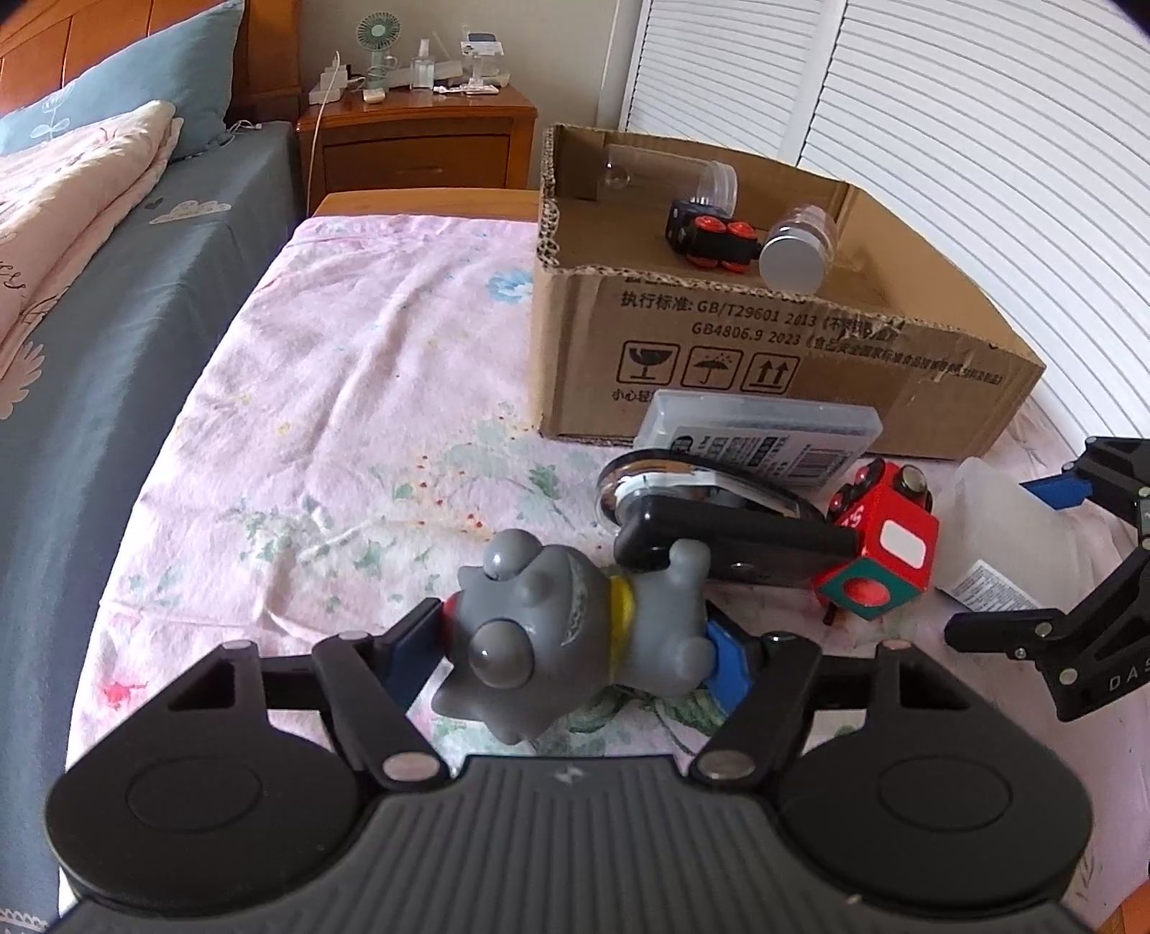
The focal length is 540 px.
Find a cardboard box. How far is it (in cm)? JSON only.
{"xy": [900, 335], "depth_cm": 17.4}
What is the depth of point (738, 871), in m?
0.04
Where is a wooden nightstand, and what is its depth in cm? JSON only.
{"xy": [421, 137], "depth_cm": 85.4}
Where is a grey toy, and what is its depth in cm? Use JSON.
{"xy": [540, 630], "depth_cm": 11.7}
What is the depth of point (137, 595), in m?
0.14
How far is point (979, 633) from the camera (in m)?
0.15
